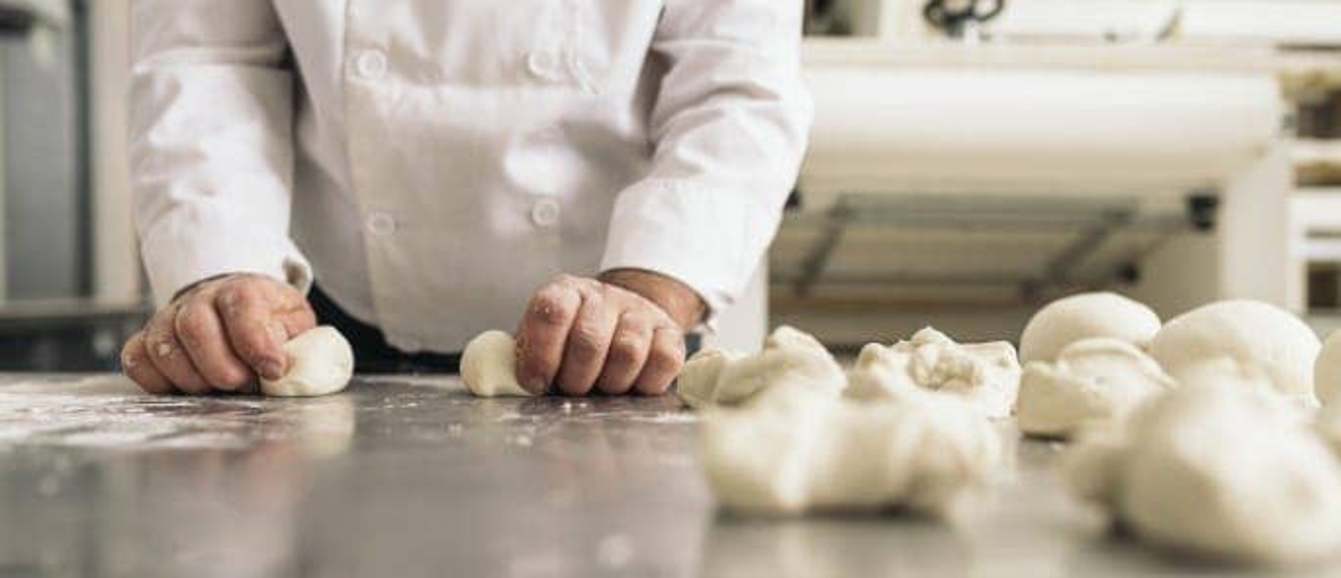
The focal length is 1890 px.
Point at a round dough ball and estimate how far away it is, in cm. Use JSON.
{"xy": [1242, 347], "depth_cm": 99.0}
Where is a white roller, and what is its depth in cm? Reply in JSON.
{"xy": [1034, 126], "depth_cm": 198.7}
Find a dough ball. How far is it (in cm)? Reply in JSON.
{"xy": [844, 451], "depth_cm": 74.9}
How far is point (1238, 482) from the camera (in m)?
0.69
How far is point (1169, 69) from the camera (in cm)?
200.9
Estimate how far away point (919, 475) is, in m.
0.74
